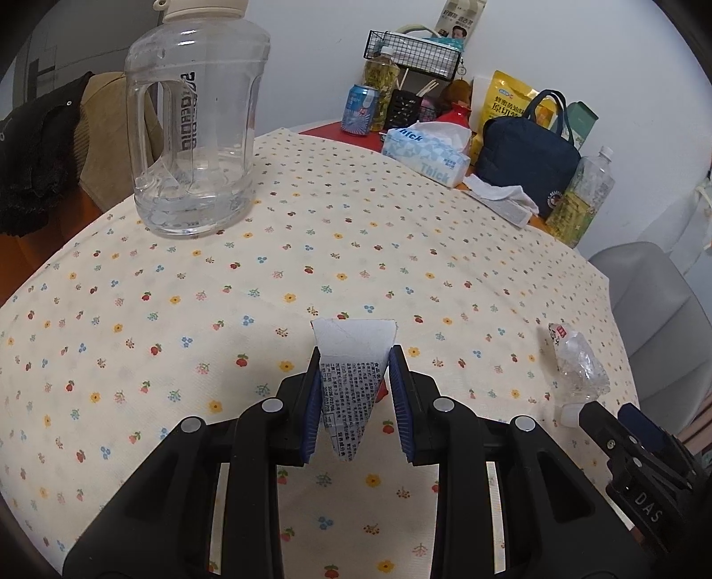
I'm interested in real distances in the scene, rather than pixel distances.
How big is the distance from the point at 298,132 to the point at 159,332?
19.24 inches

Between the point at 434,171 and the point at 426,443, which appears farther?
the point at 434,171

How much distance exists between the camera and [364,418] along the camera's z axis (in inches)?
3.97

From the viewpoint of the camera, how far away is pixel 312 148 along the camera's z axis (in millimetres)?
398

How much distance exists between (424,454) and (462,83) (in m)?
0.88

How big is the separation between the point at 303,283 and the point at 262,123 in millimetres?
977

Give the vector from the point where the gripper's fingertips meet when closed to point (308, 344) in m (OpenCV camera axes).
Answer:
(-0.028, 0.001, 0.030)

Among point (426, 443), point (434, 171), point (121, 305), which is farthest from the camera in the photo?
point (434, 171)

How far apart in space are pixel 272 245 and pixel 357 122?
43.0cm

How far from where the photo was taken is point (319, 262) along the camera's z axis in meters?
0.21

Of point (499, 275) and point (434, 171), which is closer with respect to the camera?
point (499, 275)

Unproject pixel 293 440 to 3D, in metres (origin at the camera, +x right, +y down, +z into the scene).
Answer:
(-0.017, 0.042, 0.065)

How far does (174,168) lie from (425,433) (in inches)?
9.00

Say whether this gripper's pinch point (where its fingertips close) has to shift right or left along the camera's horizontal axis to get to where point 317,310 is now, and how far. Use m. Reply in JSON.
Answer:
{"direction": "left", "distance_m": 0.025}

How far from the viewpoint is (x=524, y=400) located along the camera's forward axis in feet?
0.53

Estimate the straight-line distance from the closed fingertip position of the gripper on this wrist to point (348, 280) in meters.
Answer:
0.09

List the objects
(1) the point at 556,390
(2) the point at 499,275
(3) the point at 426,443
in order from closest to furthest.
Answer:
(3) the point at 426,443
(1) the point at 556,390
(2) the point at 499,275

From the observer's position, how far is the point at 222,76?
0.13m

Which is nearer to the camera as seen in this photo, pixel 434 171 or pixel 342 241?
pixel 342 241

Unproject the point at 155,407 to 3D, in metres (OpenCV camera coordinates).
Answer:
(-0.106, 0.065, 0.106)

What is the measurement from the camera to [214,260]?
18.8cm

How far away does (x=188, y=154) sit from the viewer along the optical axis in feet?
0.53

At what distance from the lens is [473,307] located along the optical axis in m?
0.22

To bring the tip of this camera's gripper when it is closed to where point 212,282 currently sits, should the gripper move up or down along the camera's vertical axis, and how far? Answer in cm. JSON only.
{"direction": "up", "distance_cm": 3.7}

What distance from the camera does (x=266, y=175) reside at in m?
0.30

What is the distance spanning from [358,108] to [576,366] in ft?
1.85

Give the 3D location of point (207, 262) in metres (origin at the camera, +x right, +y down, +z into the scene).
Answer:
(-0.111, -0.017, 0.185)
